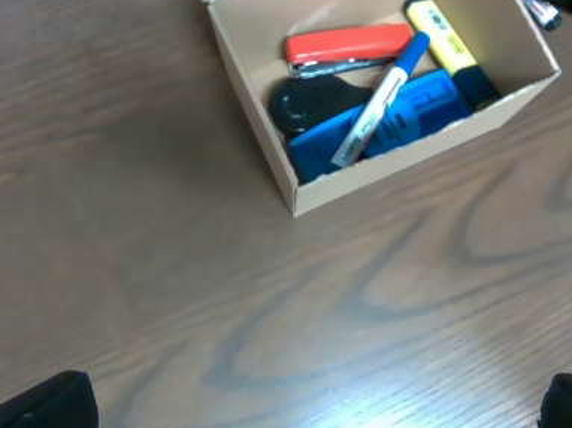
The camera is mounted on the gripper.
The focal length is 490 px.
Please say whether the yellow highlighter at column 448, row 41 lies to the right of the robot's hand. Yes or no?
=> Yes.
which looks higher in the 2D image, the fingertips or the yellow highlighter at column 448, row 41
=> The yellow highlighter at column 448, row 41.
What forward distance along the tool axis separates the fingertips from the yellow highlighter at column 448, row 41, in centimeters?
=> About 34.6 centimeters.
